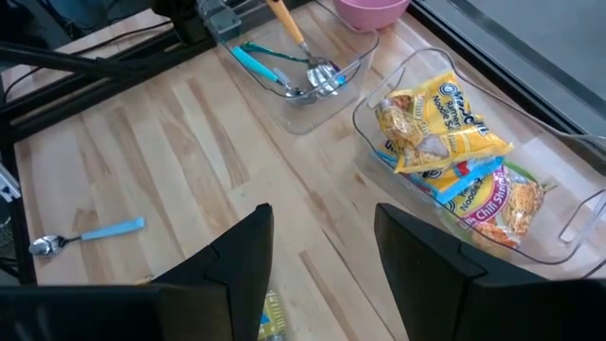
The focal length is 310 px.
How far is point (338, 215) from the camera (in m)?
0.416
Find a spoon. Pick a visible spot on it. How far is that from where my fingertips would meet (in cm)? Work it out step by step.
Where the fingertips would meet: at (331, 222), depth ≈ 10.9 cm
Spoon: at (47, 245), depth ≈ 41.3 cm
Ahead = object depth - fingertip depth = 41.3 - 10.9 = 30.4 cm
Right of the fingertips ≈ -35.5 cm
Down from the fingertips ≈ 8.5 cm
Distance = sqrt(ahead^2 + right^2 + down^2) = sqrt(30.4^2 + (-35.5)^2 + 8.5^2) = 47.5 cm
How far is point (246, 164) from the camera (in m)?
0.462
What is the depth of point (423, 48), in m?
0.529
